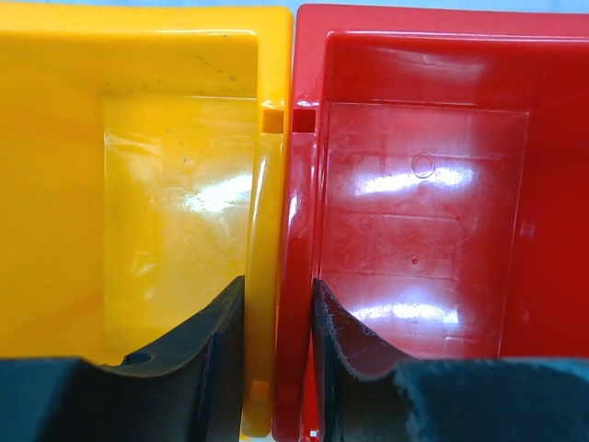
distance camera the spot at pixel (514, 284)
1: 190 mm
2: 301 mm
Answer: 1
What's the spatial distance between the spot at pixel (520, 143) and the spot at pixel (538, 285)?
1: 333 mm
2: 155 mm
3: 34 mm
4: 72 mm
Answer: 4
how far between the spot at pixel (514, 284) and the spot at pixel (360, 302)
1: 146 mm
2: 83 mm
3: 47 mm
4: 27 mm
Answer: 2
